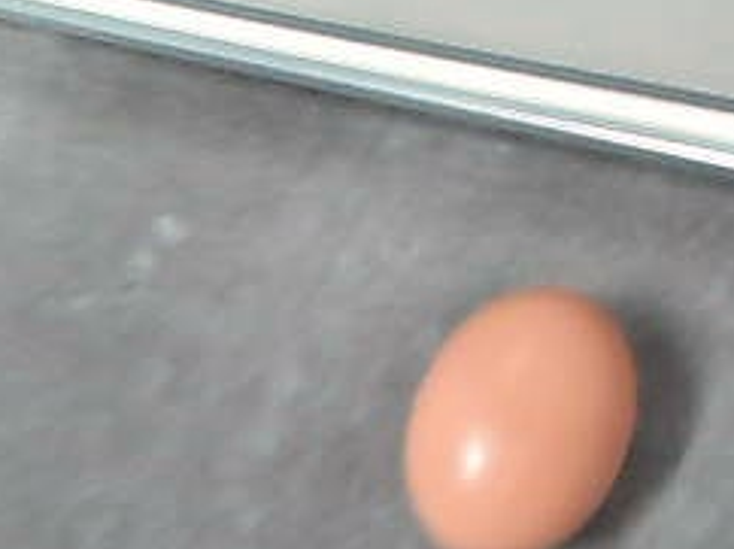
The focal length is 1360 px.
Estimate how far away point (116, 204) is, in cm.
37.4
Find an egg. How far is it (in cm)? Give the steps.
Location: (523, 407)
Edges: (407, 426), (632, 426)
Span in pixels = 632 - 407 = 225 px
Real span ~ 4.4 cm
Distance = focal length * real span / span in pixels = 1360 * 4.4 / 225 = 26.6 cm
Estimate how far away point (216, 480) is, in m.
0.324
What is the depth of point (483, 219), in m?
0.330
